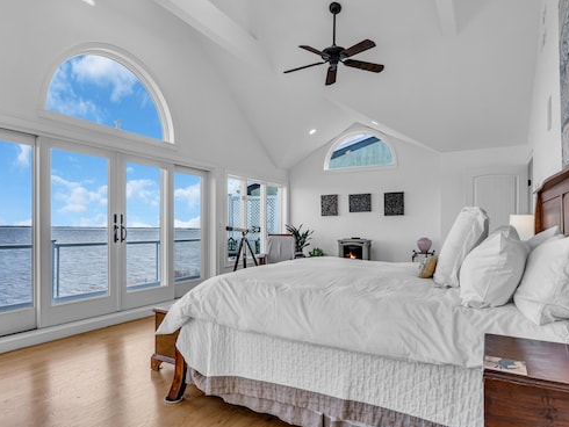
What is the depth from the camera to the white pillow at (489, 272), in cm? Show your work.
Edge pixels: (511, 226), (471, 307)
Physical span across the line of sight ≈ 37.5 cm
Apparent span = √((511 − 471)² + (307 − 226)²) = 90 px
Focal length ≈ 380 px
Depth = focal length × physical span ÷ apparent span = 380 × 37.5 ÷ 90 = 158.3 cm
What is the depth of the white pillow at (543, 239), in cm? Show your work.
Edge pixels: (527, 245), (559, 227)
Physical span across the line of sight ≈ 17.2 cm
Apparent span = √((559 − 527)² + (245 − 227)²) = 37 px
Depth = focal length × physical span ÷ apparent span = 380 × 17.2 ÷ 37 = 176.6 cm
